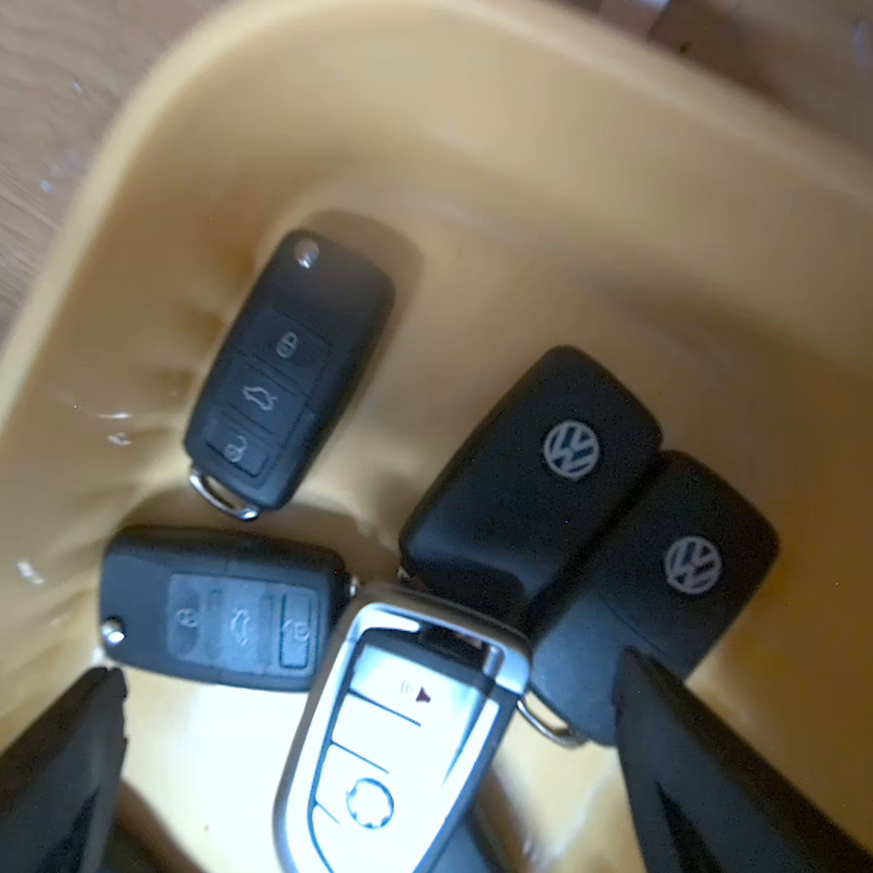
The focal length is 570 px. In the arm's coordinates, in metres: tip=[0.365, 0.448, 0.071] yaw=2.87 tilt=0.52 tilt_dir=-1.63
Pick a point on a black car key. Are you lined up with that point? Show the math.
Black car key: pixel (219, 608)
Spot straight below the gripper: (375, 626)
Error right in the image ≈ -0.039 m
Error up in the image ≈ -0.002 m
Image right, in the arm's axes = (cos(yaw), sin(yaw)) = (cos(2.87), sin(2.87)) = (-0.963, 0.268)
Image up, in the arm's axes = (-sin(yaw), cos(yaw)) = (-0.268, -0.963)
Move = error right * image right + error up * image up = -0.039 * (-0.963, 0.268) + (-0.002) * (-0.268, -0.963) = (0.038, -0.009) m
Goal = tip + move = (0.365, 0.448) + (0.038, -0.009) = (0.403, 0.439) m
Length of the move = sqrt(0.038^2 + (-0.009)^2) = 0.039 m
Lined up (within 0.02 m)? 0.039 >= 0.02, so no
